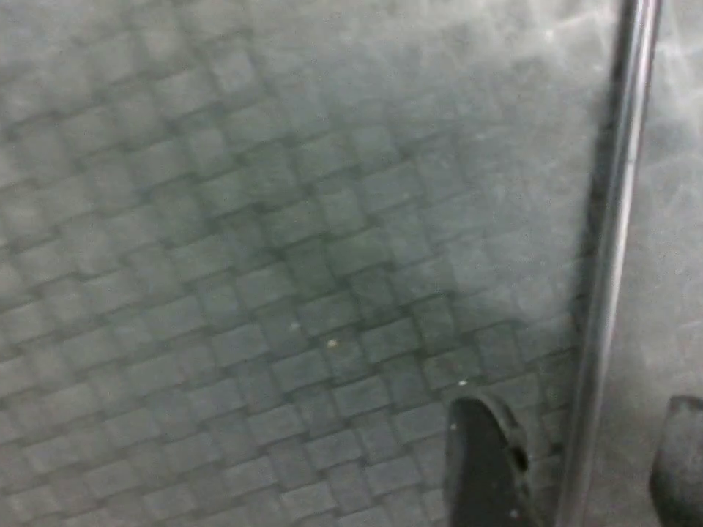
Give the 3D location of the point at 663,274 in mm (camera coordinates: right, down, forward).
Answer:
(63, 2, 136)

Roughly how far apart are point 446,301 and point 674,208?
47mm

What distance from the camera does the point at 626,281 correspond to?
13.7 centimetres

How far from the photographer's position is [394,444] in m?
0.15

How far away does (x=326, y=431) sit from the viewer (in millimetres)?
147

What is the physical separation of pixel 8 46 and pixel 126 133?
2.7 centimetres

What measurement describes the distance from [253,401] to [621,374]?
7.9cm

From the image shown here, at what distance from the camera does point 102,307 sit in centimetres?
14.1

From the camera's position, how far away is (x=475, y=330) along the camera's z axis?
14.0cm

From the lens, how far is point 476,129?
0.13m

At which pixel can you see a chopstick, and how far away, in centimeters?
(617, 184), 13.1 centimeters

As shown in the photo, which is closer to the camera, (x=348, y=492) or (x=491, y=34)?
(x=491, y=34)

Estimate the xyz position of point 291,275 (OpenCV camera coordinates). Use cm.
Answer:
(-1.3, 0.3, 13.8)

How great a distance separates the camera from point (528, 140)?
12.9cm

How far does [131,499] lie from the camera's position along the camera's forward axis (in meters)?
0.15
